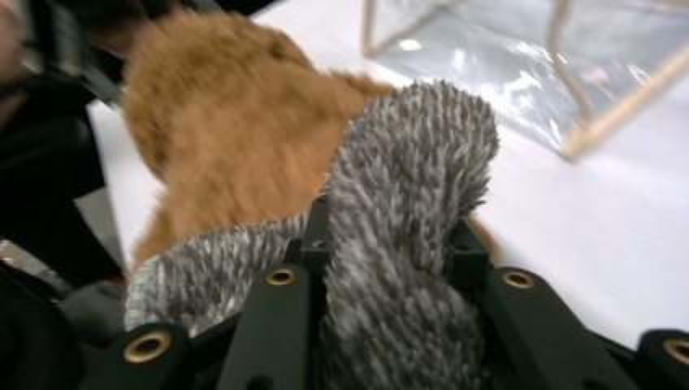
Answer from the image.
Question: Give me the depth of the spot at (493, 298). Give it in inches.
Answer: 2.7 inches

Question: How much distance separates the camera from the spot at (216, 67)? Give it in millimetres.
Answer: 204 millimetres

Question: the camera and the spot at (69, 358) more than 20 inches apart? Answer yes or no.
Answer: No

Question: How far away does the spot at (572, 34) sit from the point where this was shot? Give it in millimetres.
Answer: 320 millimetres

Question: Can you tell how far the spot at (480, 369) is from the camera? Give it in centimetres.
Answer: 6.7 centimetres

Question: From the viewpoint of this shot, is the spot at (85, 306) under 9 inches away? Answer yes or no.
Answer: No

